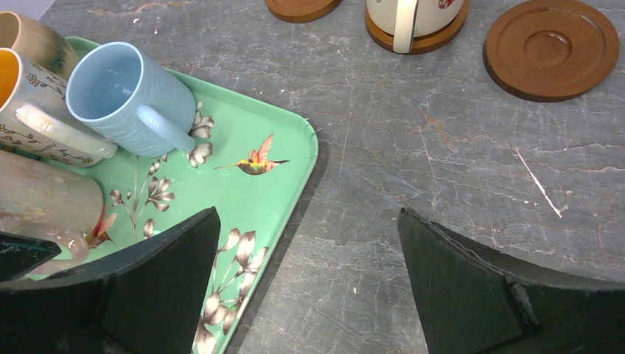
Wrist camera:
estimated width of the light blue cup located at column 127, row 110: 0.090 metres.
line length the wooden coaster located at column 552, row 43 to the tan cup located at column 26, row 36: 0.564 metres.
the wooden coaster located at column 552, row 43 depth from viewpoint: 0.304 metres.
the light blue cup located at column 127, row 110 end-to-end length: 0.139 metres.
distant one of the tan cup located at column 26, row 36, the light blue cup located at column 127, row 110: The tan cup.
